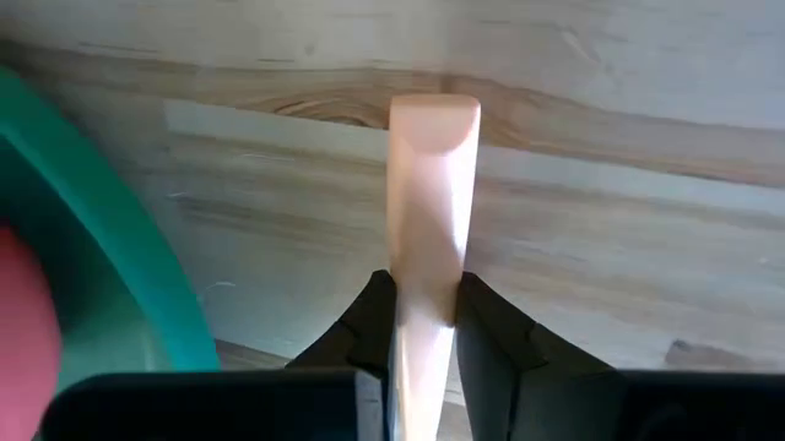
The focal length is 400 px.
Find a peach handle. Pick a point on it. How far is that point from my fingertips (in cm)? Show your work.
Where the fingertips would meet: pixel (432, 293), depth ~ 11.0 cm
Peach handle: pixel (434, 120), depth ~ 8.5 cm
Ahead = object depth - fingertip depth = 8.5 - 11.0 = -2.5 cm
Right of the fingertips ~ -0.2 cm
Down from the fingertips ~ -4.1 cm
Straight-line distance = sqrt(ahead**2 + right**2 + down**2) = sqrt((-2.5)**2 + (-0.2)**2 + (-4.1)**2) = 4.8 cm
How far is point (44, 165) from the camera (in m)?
0.087
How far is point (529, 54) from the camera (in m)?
0.091
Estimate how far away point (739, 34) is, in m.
0.080
